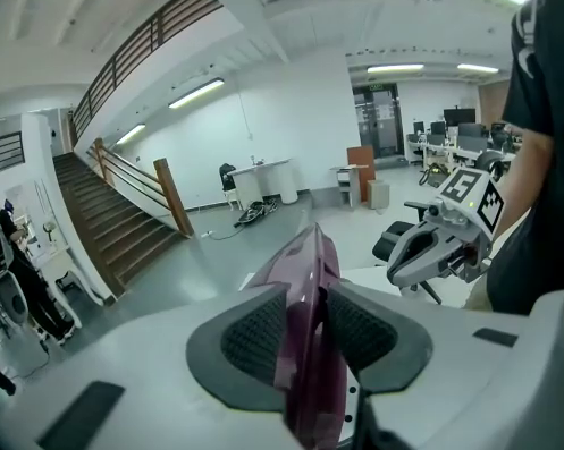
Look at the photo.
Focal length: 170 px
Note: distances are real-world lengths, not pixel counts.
**Pixel (238, 112) to pixel (352, 217), how far?**
9.1 ft.

**Give me the depth of pixel (289, 64).**
7.0 ft.

**Any idea how far pixel (174, 202) is from pixel (262, 79)?**
8.3 ft.

**How far into the scene is pixel (174, 202), counting from the camera?**
8.0 ft.

